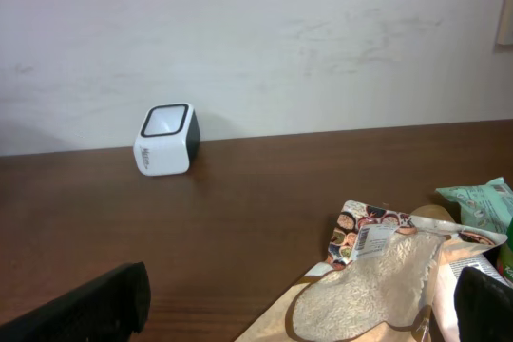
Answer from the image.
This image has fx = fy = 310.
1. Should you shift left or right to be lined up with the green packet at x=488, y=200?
Right
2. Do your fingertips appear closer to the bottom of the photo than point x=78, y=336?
No
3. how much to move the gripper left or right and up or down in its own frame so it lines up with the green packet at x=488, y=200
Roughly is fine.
21 centimetres to the right; 10 centimetres down
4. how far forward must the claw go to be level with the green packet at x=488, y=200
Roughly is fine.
About 22 centimetres
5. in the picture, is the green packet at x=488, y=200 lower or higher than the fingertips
Higher
